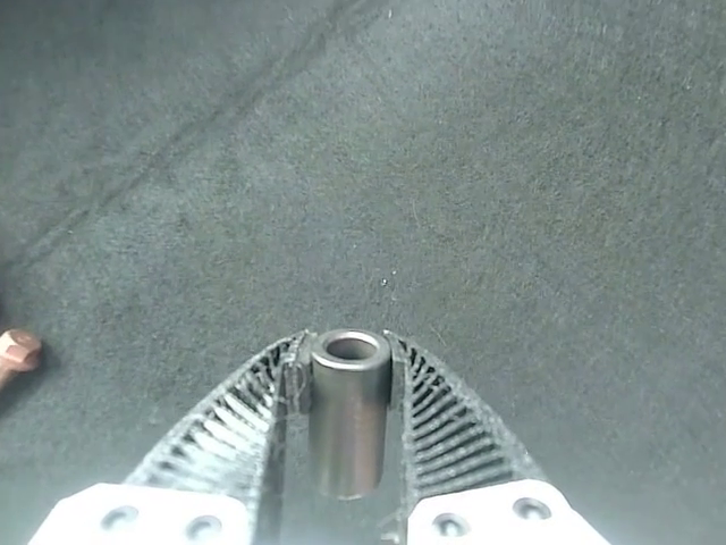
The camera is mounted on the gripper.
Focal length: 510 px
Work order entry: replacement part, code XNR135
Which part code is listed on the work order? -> XNR135
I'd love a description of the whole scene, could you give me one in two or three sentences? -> Two dark, ribbed gripper fingers on white mounts reach in from the bottom of the view and hold a shiny, hollow metal cylinder between them. The background is a plain, dark grey surface with a faint darker line running diagonally across the upper left. At the left edge, part of a copper-coloured object resembling a bolt is visible.
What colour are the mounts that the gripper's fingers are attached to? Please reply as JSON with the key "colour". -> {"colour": "white"}
Give the depth of the grey sleeve at pixel column 349, row 416 relative to the camera. Tell me briefly. -> Around 12.0 cm.
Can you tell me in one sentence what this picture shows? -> A robotic or hand-held gripper with two ribbed fingers is holding a hollow metal cylinder above a dark grey surface.
